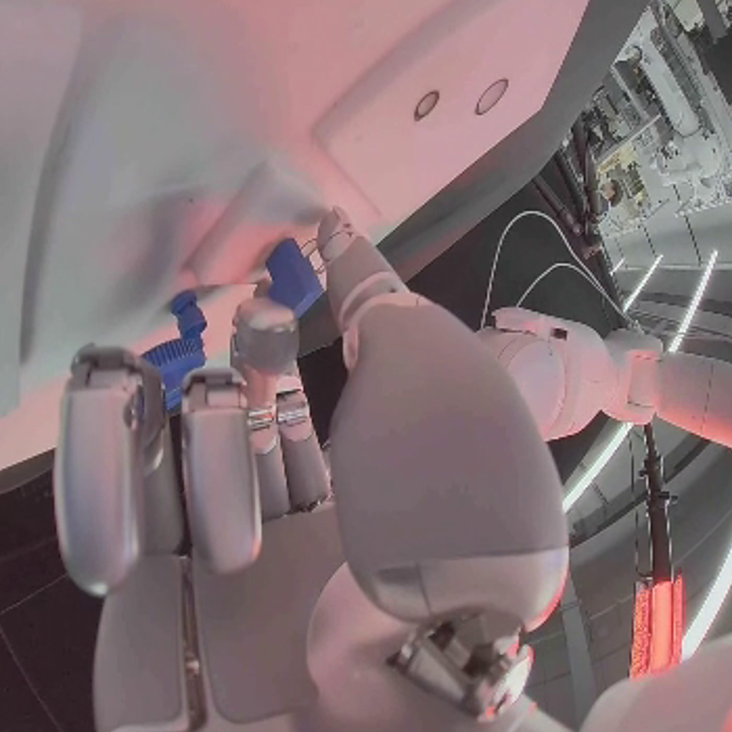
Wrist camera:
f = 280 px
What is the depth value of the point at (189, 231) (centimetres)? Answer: 8 cm
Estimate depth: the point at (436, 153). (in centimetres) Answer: 14 cm
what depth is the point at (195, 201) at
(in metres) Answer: 0.07 m
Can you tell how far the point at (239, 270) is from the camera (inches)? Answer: 5 in
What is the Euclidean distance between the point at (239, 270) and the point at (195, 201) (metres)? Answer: 0.04 m
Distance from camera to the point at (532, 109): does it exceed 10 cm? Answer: yes
